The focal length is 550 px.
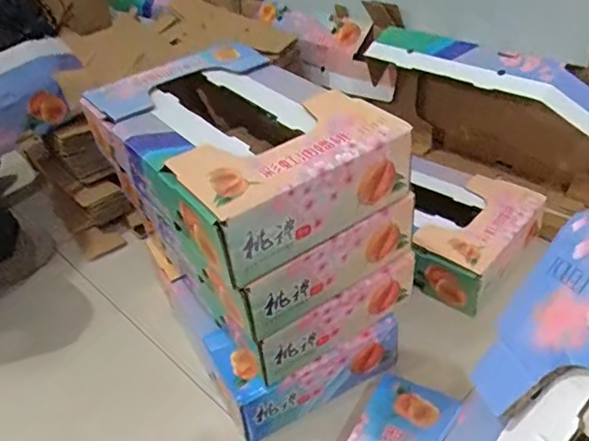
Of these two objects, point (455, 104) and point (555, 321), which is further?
point (455, 104)

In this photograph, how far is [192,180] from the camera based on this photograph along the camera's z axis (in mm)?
543

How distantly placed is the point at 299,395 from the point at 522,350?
17.68 inches

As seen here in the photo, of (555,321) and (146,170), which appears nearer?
(555,321)

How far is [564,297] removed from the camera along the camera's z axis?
0.313 m

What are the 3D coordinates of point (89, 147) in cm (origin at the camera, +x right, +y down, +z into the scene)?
(-41.8, -15.0, 111.5)

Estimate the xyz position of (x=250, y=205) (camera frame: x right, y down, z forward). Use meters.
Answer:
(-0.042, -0.014, 0.517)

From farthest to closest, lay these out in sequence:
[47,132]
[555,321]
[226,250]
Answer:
1. [47,132]
2. [226,250]
3. [555,321]

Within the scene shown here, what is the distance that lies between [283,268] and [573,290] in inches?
12.78

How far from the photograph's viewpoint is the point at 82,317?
3.402ft

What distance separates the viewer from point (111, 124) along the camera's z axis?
718mm

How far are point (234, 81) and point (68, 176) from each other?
1.749 feet

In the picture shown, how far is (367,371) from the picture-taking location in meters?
0.777

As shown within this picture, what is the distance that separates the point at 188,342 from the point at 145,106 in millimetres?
389

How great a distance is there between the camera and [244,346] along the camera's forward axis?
2.339 ft

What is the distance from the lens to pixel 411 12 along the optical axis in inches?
66.11

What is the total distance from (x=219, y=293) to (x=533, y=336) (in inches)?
15.92

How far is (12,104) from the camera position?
1046mm

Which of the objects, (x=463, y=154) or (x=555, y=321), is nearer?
(x=555, y=321)

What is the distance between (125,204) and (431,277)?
607 mm

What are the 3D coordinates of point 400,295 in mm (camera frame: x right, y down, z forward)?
(147, 105, 762)

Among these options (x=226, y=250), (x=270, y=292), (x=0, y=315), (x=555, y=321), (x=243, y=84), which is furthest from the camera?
(x=0, y=315)

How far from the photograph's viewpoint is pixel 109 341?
2.747 ft
